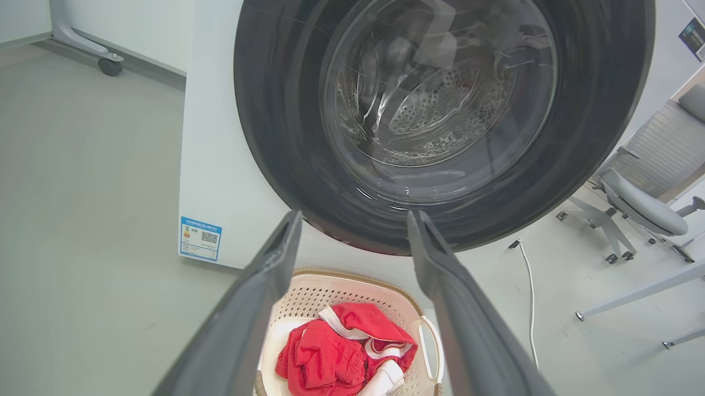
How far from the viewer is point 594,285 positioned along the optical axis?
1330 mm

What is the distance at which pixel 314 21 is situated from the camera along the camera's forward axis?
0.869 feet

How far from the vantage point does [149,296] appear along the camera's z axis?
19.11 inches

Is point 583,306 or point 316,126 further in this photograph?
point 583,306

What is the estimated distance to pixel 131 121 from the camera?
785mm

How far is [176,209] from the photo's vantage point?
639 millimetres

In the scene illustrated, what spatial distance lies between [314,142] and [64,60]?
1.16m

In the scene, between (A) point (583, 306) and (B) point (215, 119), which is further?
(A) point (583, 306)

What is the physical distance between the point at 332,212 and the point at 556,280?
49.68 inches

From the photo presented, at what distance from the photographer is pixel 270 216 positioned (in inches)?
17.93

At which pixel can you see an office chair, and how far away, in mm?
(642,197), 1613 mm

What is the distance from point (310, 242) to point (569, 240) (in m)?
1.84

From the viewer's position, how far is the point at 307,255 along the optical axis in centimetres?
52.5

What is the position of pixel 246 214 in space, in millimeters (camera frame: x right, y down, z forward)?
(-181, 7, 452)

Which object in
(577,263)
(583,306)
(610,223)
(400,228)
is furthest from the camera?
(610,223)

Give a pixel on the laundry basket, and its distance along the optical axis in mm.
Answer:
[309, 291], 499 mm

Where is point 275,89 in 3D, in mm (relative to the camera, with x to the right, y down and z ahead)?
(-89, -137, 303)

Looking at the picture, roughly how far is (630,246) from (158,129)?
2.84 m

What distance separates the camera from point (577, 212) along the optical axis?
201.2 cm
